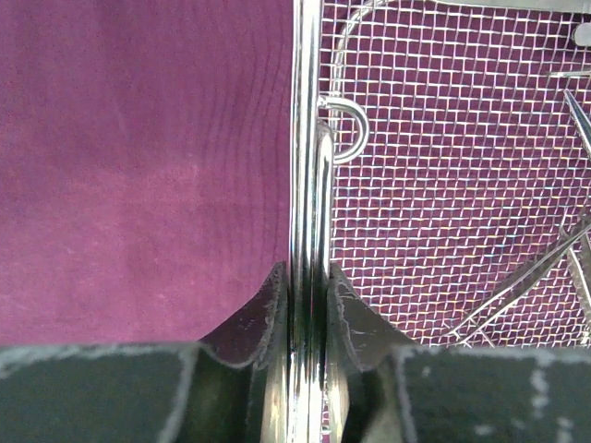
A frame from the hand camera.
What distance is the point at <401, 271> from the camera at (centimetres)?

18.9 centimetres

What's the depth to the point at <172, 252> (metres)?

0.175 metres

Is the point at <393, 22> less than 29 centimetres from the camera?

yes

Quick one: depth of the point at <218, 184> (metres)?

0.166 metres

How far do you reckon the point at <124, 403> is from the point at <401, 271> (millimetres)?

171 millimetres

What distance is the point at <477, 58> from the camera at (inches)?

6.1 inches

